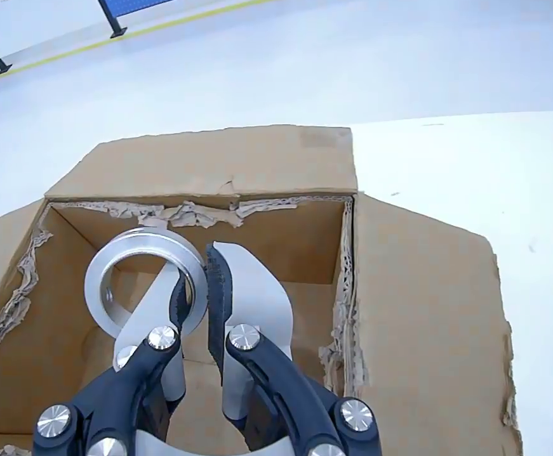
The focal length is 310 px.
Determine the distance from the spot at pixel (11, 44) to the spot at pixel (402, 2).
Options: 10.9ft | 6.1ft | 3.4ft
-> 10.9ft
Do you think the spot at pixel (11, 44) or the spot at pixel (495, 90) is closer to the camera?
Options: the spot at pixel (495, 90) | the spot at pixel (11, 44)
-> the spot at pixel (495, 90)
Estimate the camera's range to the spot at pixel (44, 258).
Options: 0.9ft | 1.6ft | 2.7ft | 0.5ft
-> 0.9ft
what depth is the spot at pixel (70, 32) at
Options: 5.4ft | 8.5ft
-> 8.5ft
hey which is further back, the spot at pixel (8, 59) or the spot at pixel (371, 36)
Options: the spot at pixel (371, 36) | the spot at pixel (8, 59)
-> the spot at pixel (8, 59)
Now find how far the spot at pixel (371, 36) is from the spot at pixel (8, 59).
Options: 10.9ft | 5.5ft
-> 10.9ft
Report the depth value at the spot at pixel (402, 2).
Options: 4.1ft | 6.9ft | 11.8ft | 2.4ft
-> 6.9ft
What is the distance between the spot at pixel (44, 258) and the spot at pixel (495, 90), measured point to point?
Options: 26.2ft | 10.0ft | 16.2ft | 6.2ft
-> 6.2ft
